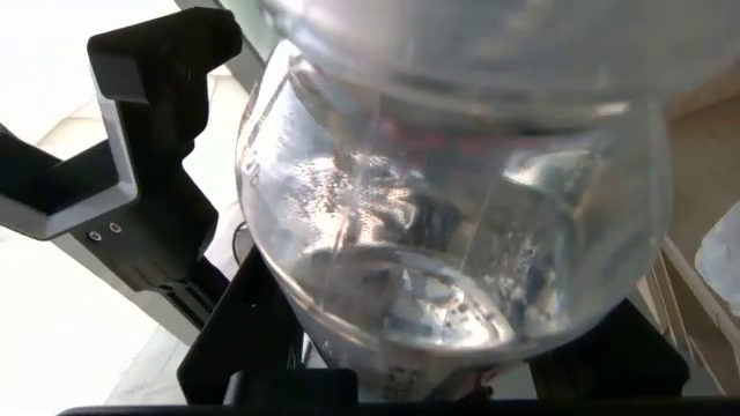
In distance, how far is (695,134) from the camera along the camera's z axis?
2.161ft

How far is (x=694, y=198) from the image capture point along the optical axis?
568 millimetres

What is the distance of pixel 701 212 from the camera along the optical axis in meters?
0.545

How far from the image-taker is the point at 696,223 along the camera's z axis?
1.760 feet

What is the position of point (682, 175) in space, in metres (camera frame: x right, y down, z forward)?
(0.514, -0.059, 0.611)

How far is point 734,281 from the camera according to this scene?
13.92 inches

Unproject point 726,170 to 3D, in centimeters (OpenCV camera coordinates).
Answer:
(54.7, -6.2, 57.0)

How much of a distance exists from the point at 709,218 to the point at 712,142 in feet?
0.593

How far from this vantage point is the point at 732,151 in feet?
1.926

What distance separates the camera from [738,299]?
0.343m

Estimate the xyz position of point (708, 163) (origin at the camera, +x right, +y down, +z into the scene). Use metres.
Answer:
(0.547, -0.077, 0.601)

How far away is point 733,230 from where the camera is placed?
15.05 inches

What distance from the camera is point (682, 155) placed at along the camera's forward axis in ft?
2.099
